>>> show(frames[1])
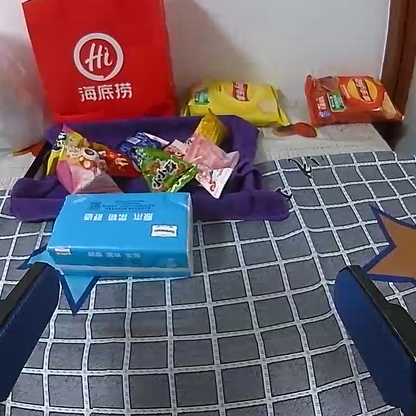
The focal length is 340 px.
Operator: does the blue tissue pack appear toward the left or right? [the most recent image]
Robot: left
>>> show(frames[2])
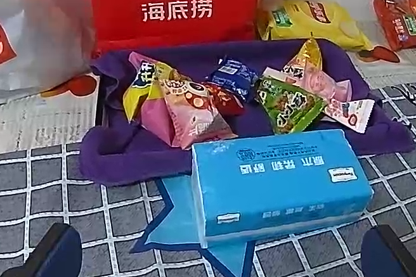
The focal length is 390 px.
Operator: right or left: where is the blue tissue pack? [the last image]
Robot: right
